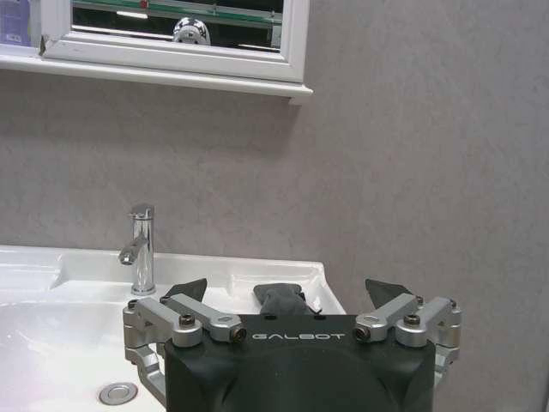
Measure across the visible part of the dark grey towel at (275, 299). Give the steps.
Physical span ≈ 9.8 cm
Edges: (257, 299), (304, 299)
Span in pixels = 304 − 257 = 47 px
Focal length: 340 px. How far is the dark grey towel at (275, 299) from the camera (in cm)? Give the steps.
Distance from the camera = focal length × physical span / span in pixels = 340 × 9.8 / 47 = 70.9 cm
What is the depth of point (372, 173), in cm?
79.1
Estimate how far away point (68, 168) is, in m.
0.733
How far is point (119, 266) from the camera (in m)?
0.748
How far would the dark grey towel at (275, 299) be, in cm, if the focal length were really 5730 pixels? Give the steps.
Distance from the camera = focal length × physical span / span in pixels = 5730 × 9.8 / 47 = 1194.8 cm
